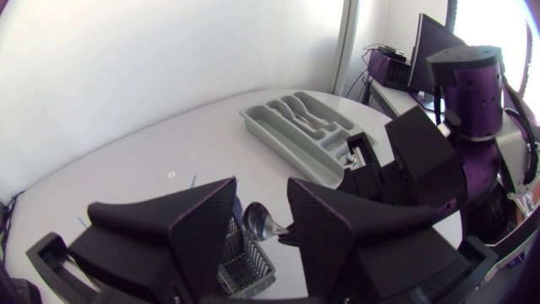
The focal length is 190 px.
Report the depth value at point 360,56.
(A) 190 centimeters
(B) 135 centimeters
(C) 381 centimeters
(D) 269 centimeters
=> B
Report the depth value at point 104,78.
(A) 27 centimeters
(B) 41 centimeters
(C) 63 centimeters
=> B
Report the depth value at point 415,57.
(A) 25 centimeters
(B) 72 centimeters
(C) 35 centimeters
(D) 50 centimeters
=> B
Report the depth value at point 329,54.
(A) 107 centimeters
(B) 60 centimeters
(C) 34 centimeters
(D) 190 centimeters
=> A
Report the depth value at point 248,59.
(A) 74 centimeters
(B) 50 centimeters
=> A
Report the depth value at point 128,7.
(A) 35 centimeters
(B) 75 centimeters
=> A
